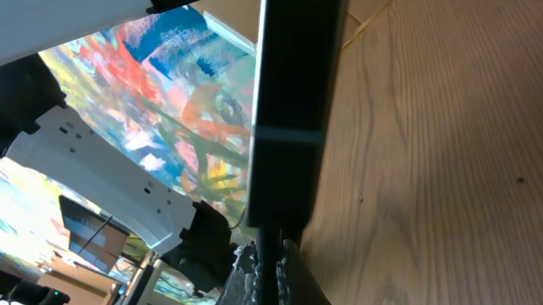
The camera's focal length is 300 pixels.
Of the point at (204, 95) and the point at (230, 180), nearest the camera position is the point at (204, 95).
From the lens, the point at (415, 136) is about 347 millimetres away.
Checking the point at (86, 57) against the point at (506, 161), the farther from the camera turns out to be the point at (86, 57).
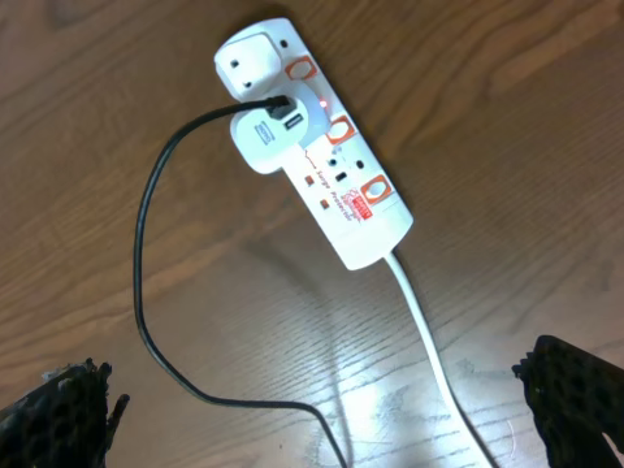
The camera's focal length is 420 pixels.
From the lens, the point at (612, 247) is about 339 millimetres away.
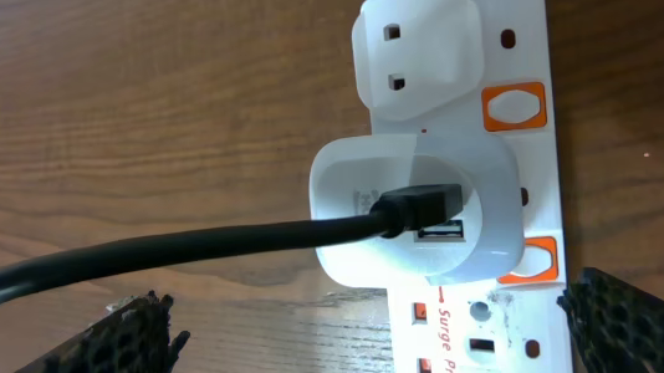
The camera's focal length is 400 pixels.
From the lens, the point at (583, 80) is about 145 millimetres away.
